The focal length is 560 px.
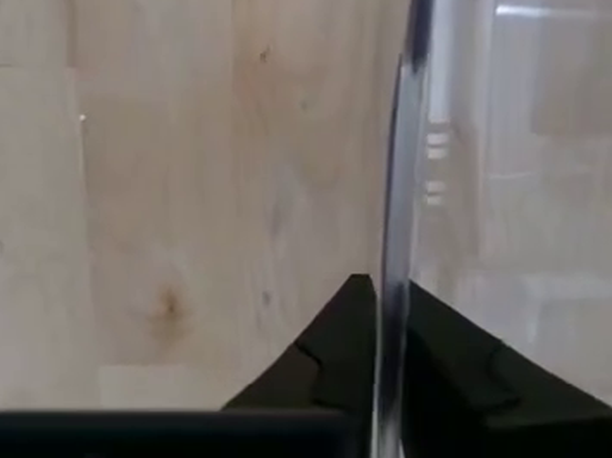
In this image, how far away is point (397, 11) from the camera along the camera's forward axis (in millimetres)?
161

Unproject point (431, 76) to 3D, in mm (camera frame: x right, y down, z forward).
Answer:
(38, -46, 166)

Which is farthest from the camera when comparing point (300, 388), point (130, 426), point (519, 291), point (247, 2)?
point (519, 291)

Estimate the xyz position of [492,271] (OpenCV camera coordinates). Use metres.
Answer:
(0.060, 0.014, 0.180)

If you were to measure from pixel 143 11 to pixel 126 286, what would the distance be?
85mm

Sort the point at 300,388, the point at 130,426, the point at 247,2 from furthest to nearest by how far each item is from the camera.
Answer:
1. the point at 247,2
2. the point at 300,388
3. the point at 130,426

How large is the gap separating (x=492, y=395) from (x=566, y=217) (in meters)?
0.132

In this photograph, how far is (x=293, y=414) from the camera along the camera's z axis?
36mm

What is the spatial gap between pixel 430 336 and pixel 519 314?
119 millimetres

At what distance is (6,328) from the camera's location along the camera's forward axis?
186 mm

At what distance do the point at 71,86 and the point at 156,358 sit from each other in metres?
0.090

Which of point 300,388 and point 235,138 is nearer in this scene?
point 300,388

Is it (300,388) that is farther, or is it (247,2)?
(247,2)

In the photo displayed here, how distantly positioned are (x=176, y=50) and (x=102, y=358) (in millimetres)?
103

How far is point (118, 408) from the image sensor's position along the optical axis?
19.2 centimetres

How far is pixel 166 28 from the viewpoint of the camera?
0.535 ft

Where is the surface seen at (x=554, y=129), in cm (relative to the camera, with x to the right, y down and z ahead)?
(7.7, -3.1, 16.9)

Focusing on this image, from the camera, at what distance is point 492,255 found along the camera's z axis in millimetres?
179

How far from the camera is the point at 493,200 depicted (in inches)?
6.87

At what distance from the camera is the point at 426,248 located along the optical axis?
17.8 centimetres

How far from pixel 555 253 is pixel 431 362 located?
0.410 feet

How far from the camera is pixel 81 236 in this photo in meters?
0.178

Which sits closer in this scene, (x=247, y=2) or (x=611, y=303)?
(x=247, y=2)
